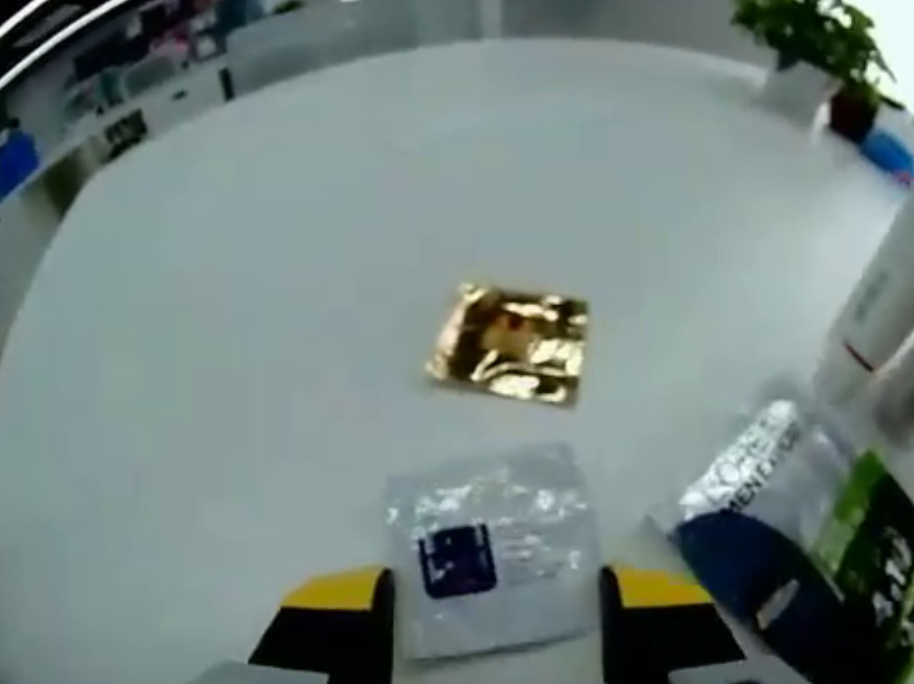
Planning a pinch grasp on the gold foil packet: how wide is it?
Approx. 6.4cm
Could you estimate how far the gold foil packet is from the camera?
Approx. 19.0cm
